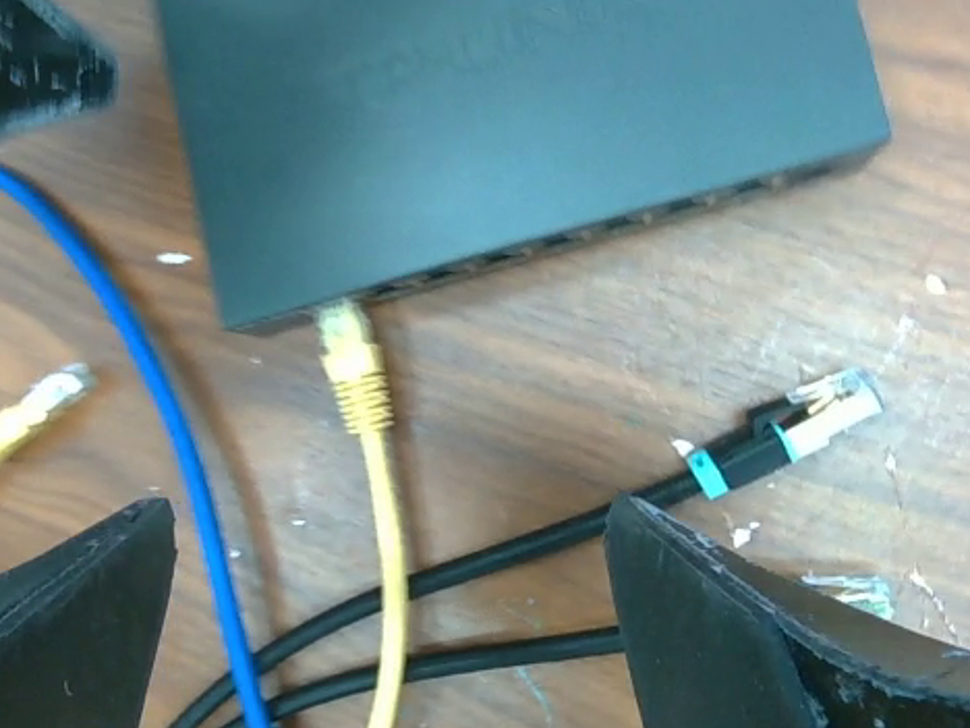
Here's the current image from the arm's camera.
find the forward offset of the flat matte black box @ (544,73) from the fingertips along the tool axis 9.8 centimetres.
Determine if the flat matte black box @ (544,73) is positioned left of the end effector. No.
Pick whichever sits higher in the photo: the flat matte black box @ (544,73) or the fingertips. The flat matte black box @ (544,73).
